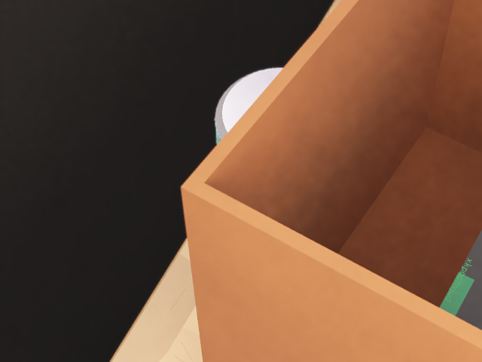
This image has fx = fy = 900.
how far apart the surface at (458, 351) and the surface at (456, 209)
Tell me briefly.
Answer:
Best guess: 29.6 centimeters.
Compared to the surface at (458, 351), how much farther from the lens is the surface at (360, 222)? Tell me briefly.
Answer:
Around 28.1 centimeters deeper.
Work out how far the surface at (456, 209) is from the camera's viewpoint. Tell me briefly.
Answer:
58.4 centimeters.
